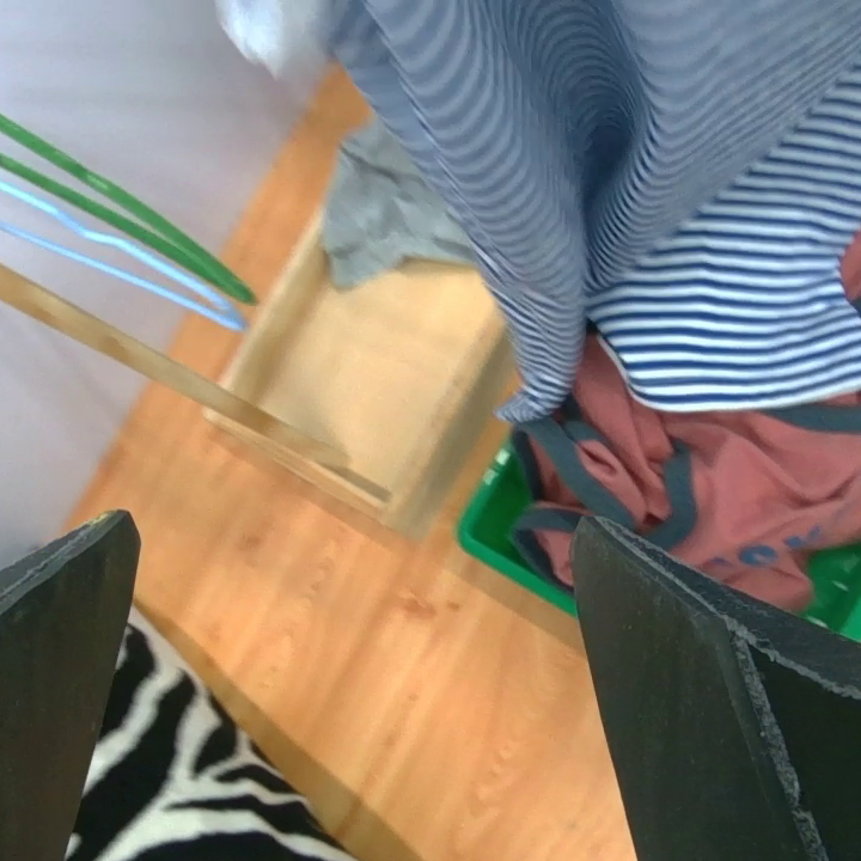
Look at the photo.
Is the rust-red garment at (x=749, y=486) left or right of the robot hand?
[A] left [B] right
[B]

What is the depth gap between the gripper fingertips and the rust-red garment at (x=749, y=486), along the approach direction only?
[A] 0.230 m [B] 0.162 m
[B]

